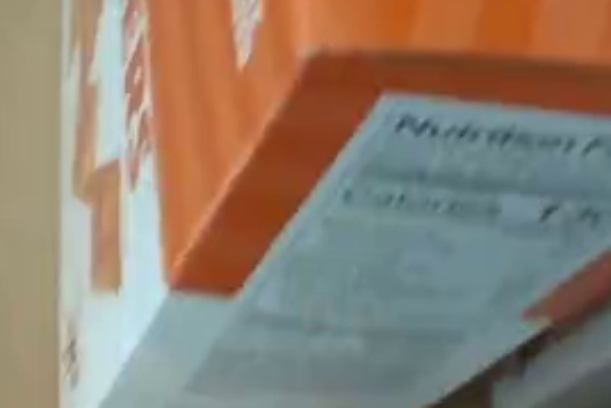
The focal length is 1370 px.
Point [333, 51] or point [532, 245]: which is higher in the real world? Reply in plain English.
It's point [333, 51].
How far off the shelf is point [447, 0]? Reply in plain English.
It's 21.1 cm up.
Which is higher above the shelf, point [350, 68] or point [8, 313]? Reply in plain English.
Point [350, 68] is higher.
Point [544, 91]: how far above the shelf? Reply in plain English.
It's 20.5 cm up.
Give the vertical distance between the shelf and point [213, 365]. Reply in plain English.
Its height is 9.3 cm.
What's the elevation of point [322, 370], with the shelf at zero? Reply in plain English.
It's 9.4 cm up.
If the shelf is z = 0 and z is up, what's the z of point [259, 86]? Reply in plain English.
It's 19.1 cm up.
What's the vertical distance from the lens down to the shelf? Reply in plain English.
It's 33.6 cm up.
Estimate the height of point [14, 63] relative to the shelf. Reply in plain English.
It's 0.0 cm up.
